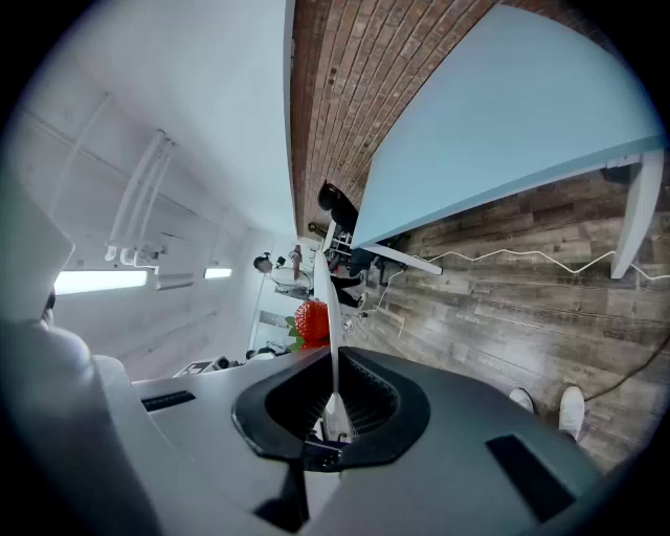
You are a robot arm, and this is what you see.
**Question:** At what distance from the camera does the point at <252, 250> appear? Answer in a sentence.
**Answer:** Looking through the camera, the point at <252, 250> is about 3.89 meters away.

**Question:** The point at <246, 230> and the point at <320, 399>: which of them is farther from the lens? Answer in a sentence.
**Answer:** Of the pair the point at <246, 230> and the point at <320, 399>, the one farther out is the point at <246, 230>.

**Question:** Estimate how far the point at <252, 250> lies from the point at <266, 398> in the physical scene. Answer in a sentence.
**Answer:** A string stretched from the point at <266, 398> to the point at <252, 250> would measure 4.43 meters.

**Question:** does the camera sit more than 2 meters from the point at <230, 285>
Write 1 for yes and 0 for no.
**Answer:** 1

